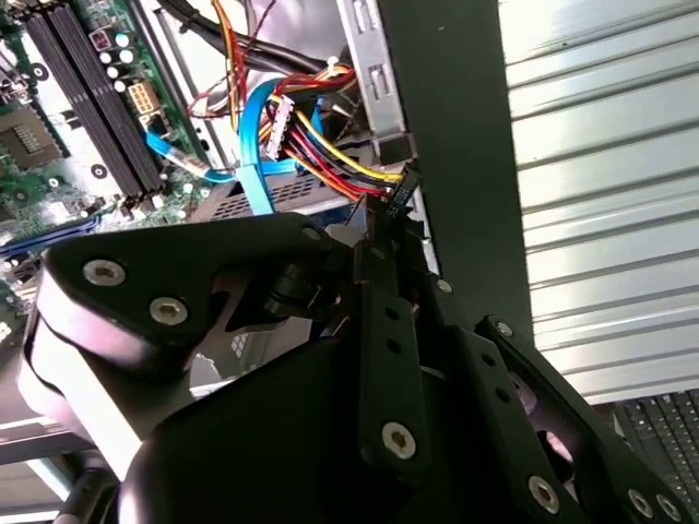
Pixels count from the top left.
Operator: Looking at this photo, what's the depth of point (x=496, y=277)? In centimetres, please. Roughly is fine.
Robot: Roughly 19 centimetres
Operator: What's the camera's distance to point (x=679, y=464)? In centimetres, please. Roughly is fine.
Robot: Roughly 62 centimetres
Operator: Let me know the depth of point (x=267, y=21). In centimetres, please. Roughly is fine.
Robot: Roughly 29 centimetres
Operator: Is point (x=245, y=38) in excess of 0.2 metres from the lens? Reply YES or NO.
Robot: YES
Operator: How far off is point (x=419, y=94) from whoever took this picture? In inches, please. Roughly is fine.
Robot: Roughly 6 inches
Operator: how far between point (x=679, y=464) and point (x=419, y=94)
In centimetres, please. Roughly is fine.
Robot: Roughly 75 centimetres
